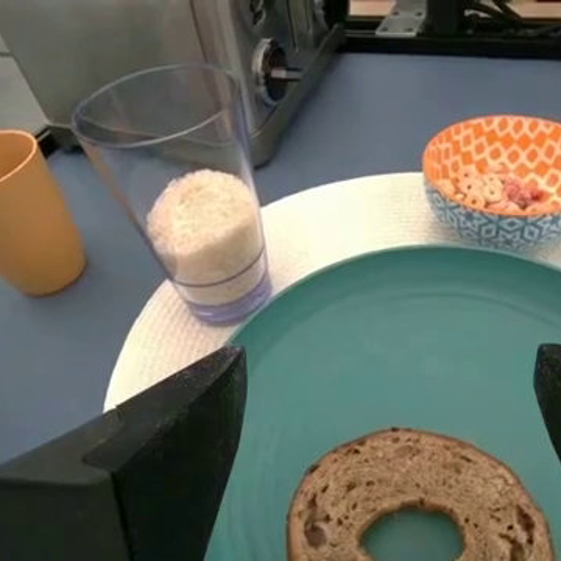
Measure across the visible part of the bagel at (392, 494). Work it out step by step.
Real size ≈ 10.3 cm
Edges: (295, 494), (529, 494)
Apparent size = 529 - 295 = 234 px
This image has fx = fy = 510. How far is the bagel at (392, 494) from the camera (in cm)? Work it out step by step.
Distance from the camera = focal length * real size / apparent size = 510 * 10.3 / 234 = 22.4 cm
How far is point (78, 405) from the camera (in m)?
0.315
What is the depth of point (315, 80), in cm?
56.5
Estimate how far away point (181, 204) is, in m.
0.266
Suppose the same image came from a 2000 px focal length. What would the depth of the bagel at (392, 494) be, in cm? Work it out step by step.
Distance from the camera = focal length * real size / apparent size = 2000 * 10.3 / 234 = 88.0 cm
